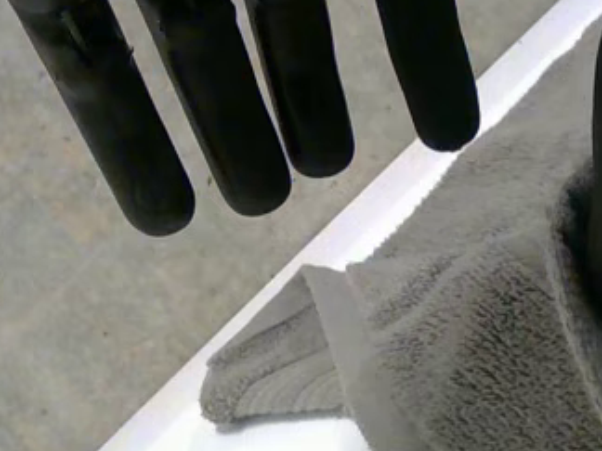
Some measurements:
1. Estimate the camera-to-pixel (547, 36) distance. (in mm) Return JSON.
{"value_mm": 573}
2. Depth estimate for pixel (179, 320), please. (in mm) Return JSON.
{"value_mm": 649}
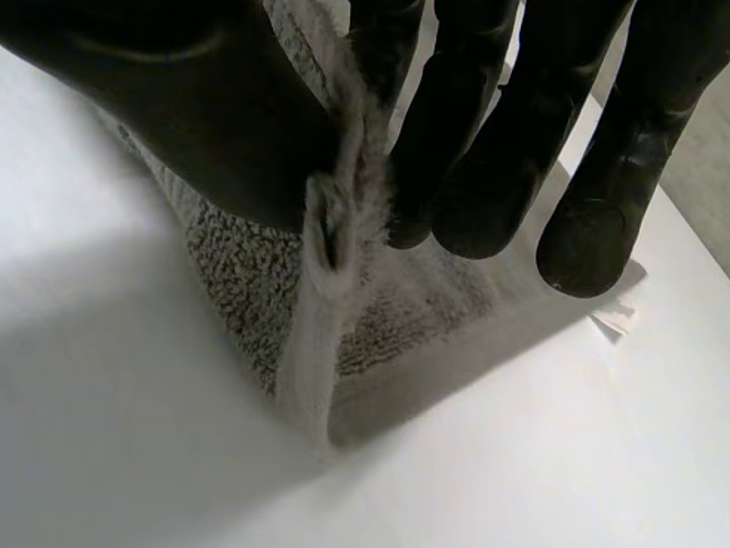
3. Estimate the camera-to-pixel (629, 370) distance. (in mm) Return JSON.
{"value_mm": 316}
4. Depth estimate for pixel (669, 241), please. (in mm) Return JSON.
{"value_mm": 505}
